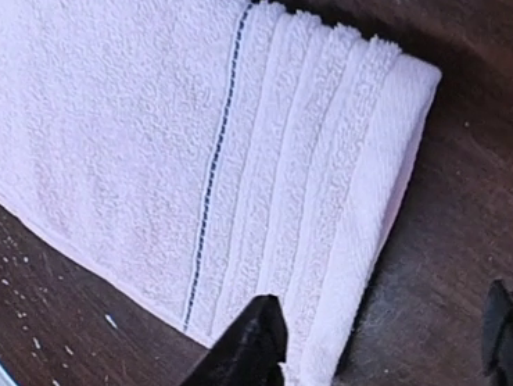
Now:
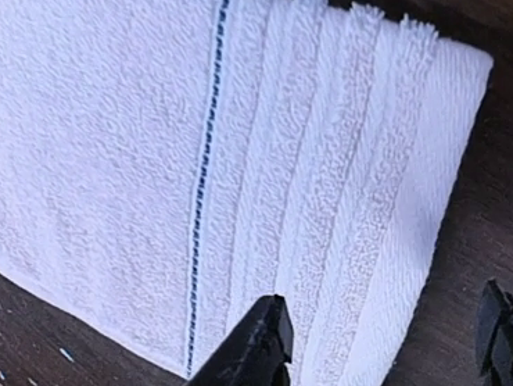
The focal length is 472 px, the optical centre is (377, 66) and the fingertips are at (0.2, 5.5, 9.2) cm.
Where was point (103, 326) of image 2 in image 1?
[118, 281]
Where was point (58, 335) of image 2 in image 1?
[106, 300]
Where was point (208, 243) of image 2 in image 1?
[216, 208]
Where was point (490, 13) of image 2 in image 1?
out of view
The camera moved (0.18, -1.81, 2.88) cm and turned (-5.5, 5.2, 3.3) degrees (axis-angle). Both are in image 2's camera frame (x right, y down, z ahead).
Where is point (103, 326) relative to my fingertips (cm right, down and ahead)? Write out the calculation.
Match in image 1: (118, 281)
Lens distortion: too large to triangulate
Depth by eye ≈ 15.9 cm
Right of the camera ≈ -11.9 cm
Down from the camera ≈ 11.3 cm
From the fingertips = (right, down, depth) - fingertips = (-11.9, 11.3, 15.9) - (0.2, 5.5, 9.2) = (-12.1, 5.8, 6.7) cm
Would closing now pinch that exact spot? no
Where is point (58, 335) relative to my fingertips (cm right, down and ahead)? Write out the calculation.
Match in image 1: (106, 300)
Lens distortion: too large to triangulate
Depth by eye ≈ 16.7 cm
Right of the camera ≈ -15.6 cm
Down from the camera ≈ 13.1 cm
From the fingertips = (right, down, depth) - fingertips = (-15.6, 13.1, 16.7) - (0.2, 5.5, 9.2) = (-15.8, 7.6, 7.5) cm
Would closing now pinch that exact spot? no
